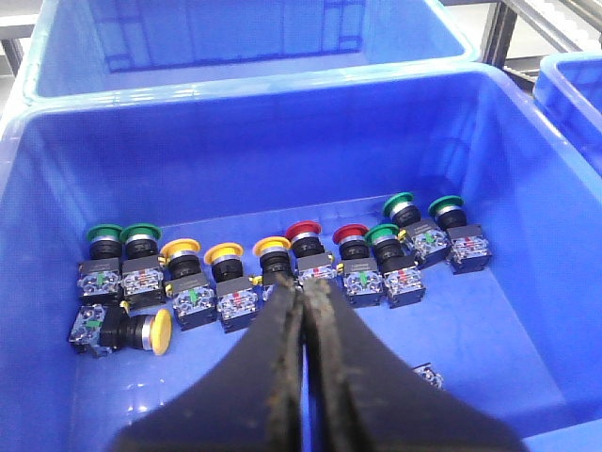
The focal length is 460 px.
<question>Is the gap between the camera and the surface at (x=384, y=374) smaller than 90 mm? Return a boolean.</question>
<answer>True</answer>
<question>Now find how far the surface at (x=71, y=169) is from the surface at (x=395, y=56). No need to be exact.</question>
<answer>About 422 mm.</answer>
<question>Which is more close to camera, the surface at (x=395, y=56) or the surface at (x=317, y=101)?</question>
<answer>It looks like the surface at (x=317, y=101) is nearer.</answer>
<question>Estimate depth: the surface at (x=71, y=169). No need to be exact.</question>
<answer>Its depth is about 411 mm.</answer>
